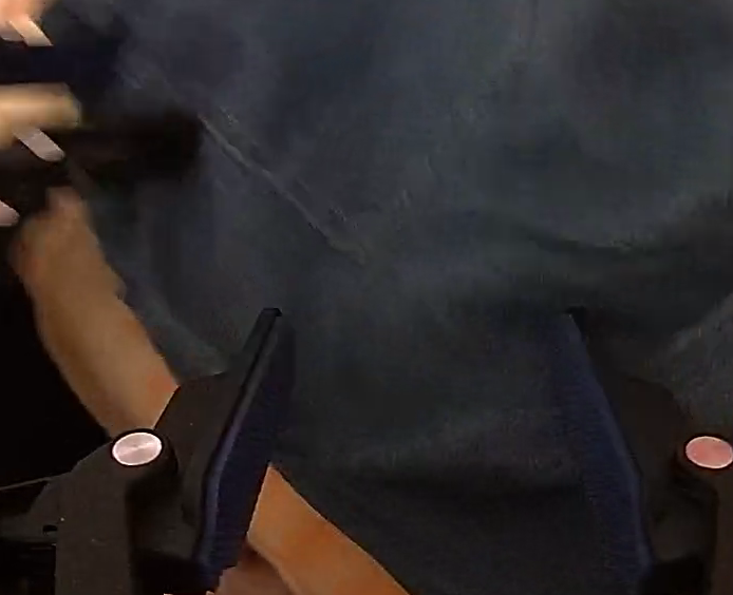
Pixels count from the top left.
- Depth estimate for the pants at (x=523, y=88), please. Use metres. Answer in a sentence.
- In this image, the depth of the pants at (x=523, y=88) is roughly 0.136 metres.
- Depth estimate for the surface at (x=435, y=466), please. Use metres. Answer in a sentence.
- In this image, the depth of the surface at (x=435, y=466) is roughly 0.124 metres.
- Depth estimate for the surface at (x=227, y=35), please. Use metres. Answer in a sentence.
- In this image, the depth of the surface at (x=227, y=35) is roughly 0.170 metres.
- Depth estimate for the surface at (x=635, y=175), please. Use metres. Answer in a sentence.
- In this image, the depth of the surface at (x=635, y=175) is roughly 0.125 metres.
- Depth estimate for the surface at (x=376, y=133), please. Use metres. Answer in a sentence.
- In this image, the depth of the surface at (x=376, y=133) is roughly 0.150 metres.
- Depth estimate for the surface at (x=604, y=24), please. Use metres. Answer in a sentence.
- In this image, the depth of the surface at (x=604, y=24) is roughly 0.132 metres.
